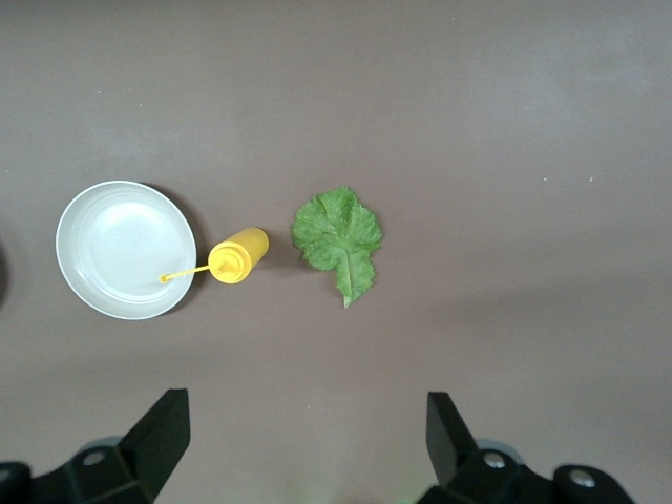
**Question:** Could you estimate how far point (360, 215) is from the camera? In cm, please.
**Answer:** 56.2 centimeters

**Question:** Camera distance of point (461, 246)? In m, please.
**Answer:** 0.584 meters

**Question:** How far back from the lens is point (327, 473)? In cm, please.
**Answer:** 65.8 centimeters

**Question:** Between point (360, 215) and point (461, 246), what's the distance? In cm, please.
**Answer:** 15.4 centimeters

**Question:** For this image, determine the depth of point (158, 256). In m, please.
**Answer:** 0.586 meters

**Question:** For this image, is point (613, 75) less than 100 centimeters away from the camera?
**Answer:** yes

